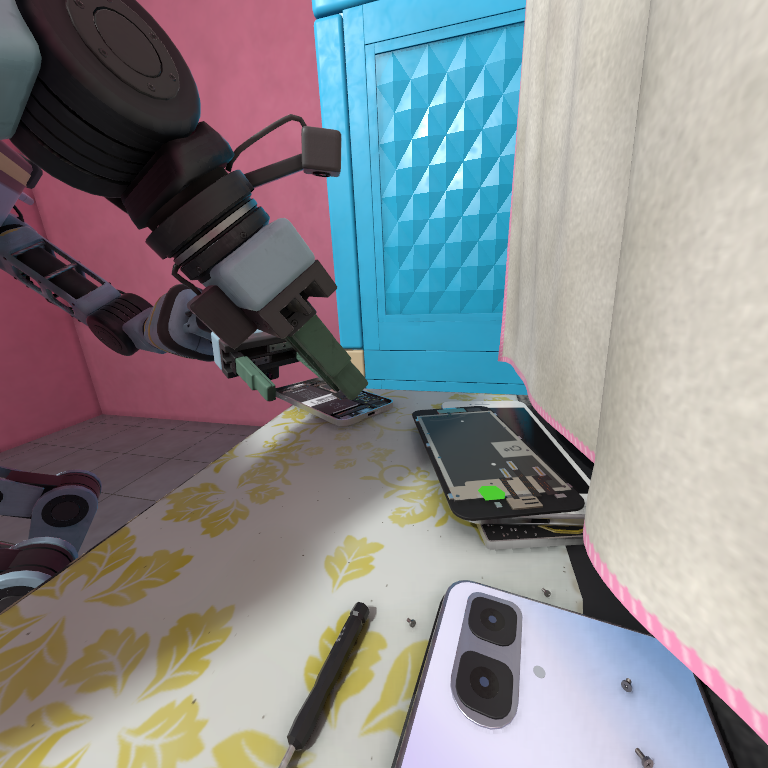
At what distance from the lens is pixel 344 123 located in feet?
2.113

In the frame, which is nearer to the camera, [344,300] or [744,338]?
[744,338]

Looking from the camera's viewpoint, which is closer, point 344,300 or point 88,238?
point 344,300

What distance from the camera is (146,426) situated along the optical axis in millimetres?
2127

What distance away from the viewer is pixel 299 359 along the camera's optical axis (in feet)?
1.517

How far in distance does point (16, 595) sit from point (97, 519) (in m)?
1.044

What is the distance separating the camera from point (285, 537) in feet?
0.561

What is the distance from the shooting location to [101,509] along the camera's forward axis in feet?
4.398

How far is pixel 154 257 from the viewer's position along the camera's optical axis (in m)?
1.885

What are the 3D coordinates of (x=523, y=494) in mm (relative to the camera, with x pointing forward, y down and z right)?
(171, 56, 70)

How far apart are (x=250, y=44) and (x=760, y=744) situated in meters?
2.161

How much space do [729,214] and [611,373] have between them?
0.049 metres

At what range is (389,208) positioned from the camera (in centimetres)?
67.4

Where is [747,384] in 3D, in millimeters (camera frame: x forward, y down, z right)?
(64, 0, 68)

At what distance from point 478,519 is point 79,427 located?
2.823 metres

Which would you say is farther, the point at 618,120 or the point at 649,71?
the point at 618,120

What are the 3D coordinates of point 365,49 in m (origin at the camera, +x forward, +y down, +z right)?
(0.602, -0.592, -0.033)

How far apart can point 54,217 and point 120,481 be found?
1.645m

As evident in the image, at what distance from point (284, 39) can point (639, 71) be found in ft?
6.281

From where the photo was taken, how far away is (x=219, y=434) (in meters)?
1.965

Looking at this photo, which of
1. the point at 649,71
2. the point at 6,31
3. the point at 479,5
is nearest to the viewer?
the point at 649,71

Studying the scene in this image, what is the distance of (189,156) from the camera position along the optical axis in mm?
170

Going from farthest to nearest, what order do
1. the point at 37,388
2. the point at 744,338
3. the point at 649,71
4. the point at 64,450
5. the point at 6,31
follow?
the point at 37,388
the point at 64,450
the point at 6,31
the point at 649,71
the point at 744,338
